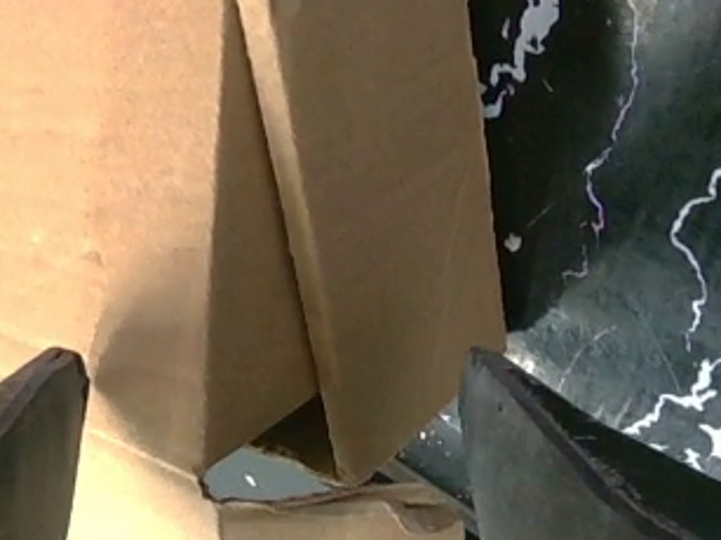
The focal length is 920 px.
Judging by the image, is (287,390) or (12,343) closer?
(287,390)

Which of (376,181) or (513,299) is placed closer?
(376,181)

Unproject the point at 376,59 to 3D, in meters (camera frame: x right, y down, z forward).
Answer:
(0.002, -0.033, 0.144)

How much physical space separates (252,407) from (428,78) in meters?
0.062

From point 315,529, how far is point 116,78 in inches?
3.07

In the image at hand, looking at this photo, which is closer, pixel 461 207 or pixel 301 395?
pixel 301 395

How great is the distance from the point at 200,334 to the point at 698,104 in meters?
0.087

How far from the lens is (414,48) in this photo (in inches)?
5.96

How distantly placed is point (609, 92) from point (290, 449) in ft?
0.267

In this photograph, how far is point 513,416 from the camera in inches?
4.65

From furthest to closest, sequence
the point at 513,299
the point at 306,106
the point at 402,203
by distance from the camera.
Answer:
the point at 513,299 → the point at 402,203 → the point at 306,106

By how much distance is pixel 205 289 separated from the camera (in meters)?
0.134

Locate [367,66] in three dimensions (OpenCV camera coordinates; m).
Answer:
(0.001, -0.031, 0.142)

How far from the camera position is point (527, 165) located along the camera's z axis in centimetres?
17.5

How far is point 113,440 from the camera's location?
0.494 feet

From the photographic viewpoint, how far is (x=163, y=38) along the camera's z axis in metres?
0.134

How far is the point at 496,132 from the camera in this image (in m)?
0.176

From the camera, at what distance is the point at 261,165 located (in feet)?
0.439

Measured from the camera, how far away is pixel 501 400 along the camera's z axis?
0.124m

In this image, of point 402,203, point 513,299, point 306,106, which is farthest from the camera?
point 513,299

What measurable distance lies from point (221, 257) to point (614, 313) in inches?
3.19

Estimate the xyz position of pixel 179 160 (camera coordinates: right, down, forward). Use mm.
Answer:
(-27, -16, 134)
